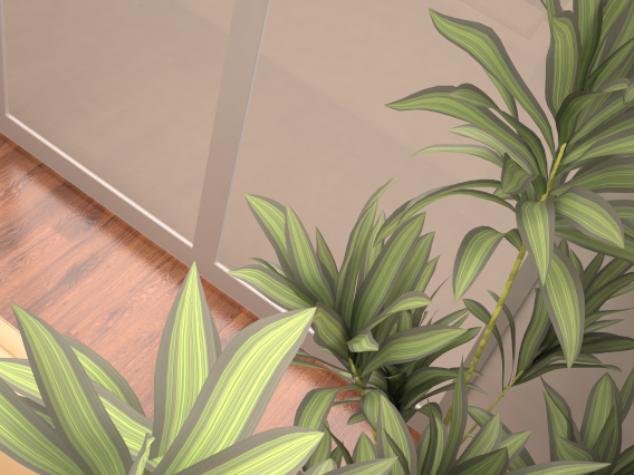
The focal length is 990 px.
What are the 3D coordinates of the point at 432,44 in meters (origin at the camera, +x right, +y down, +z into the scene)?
(0.28, -0.46, 2.45)

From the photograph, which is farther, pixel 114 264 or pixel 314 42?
pixel 114 264

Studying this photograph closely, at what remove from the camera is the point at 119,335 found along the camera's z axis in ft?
10.9

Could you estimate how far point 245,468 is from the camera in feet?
2.77

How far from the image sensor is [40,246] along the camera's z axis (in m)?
3.50

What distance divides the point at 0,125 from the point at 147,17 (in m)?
1.09

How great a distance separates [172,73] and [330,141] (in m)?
0.58

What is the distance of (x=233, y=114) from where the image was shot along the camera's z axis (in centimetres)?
298

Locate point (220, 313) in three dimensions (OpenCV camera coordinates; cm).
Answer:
(-34, 27, 348)

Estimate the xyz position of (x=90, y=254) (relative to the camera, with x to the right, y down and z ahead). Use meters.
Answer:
(-0.82, 0.06, 3.53)

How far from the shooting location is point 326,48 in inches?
104

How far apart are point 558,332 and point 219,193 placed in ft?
5.52

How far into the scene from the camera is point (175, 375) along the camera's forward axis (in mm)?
1055

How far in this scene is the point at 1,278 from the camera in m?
3.37

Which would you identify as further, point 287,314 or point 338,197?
point 338,197

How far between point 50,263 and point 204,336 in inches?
100

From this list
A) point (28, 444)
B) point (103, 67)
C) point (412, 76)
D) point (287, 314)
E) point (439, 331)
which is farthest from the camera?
point (103, 67)

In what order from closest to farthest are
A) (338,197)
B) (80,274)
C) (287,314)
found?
(287,314)
(338,197)
(80,274)

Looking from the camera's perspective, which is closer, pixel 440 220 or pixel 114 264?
pixel 440 220

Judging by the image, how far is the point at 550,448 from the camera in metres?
1.94

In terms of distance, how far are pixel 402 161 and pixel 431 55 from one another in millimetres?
336

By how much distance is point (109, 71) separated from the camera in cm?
323

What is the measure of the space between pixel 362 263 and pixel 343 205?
93cm
